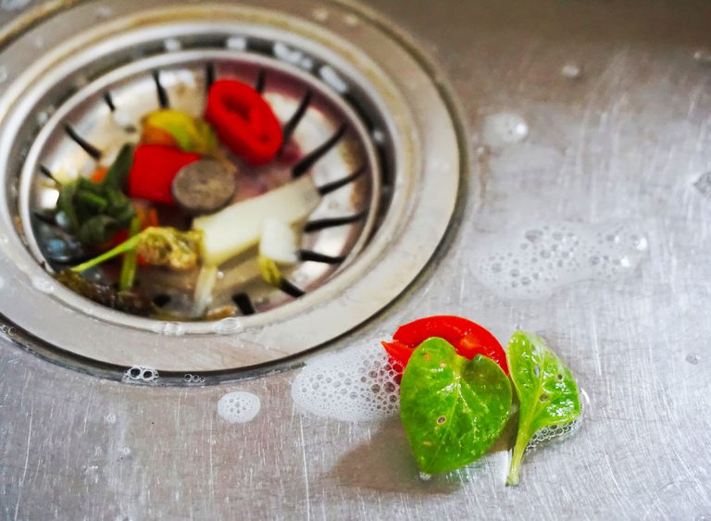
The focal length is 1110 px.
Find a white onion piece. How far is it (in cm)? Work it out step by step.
Pixel: (253, 219)
Opposite edges: (203, 245), (316, 188)
Apparent size = √((316 − 203)² + (245 − 188)²) = 127 px
Physical size ≈ 2.9 cm
Distance from the camera = focal length × physical size / apparent size = 1110 × 2.9 / 127 = 25.3 cm
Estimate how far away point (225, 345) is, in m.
0.225
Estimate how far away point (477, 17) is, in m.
0.270
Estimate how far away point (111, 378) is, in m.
0.221
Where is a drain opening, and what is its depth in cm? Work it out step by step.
Pixel: (300, 155)
Opposite edges: (25, 171), (383, 177)
Apparent size = √((383 − 25)² + (177 − 171)²) = 358 px
Physical size ≈ 8.5 cm
Distance from the camera = focal length × physical size / apparent size = 1110 × 8.5 / 358 = 26.4 cm
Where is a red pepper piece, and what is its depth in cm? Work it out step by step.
Pixel: (451, 333)
Opposite edges: (381, 342), (500, 344)
Apparent size = √((500 − 381)² + (344 − 342)²) = 119 px
Physical size ≈ 2.4 cm
Distance from the camera = focal length × physical size / apparent size = 1110 × 2.4 / 119 = 22.4 cm
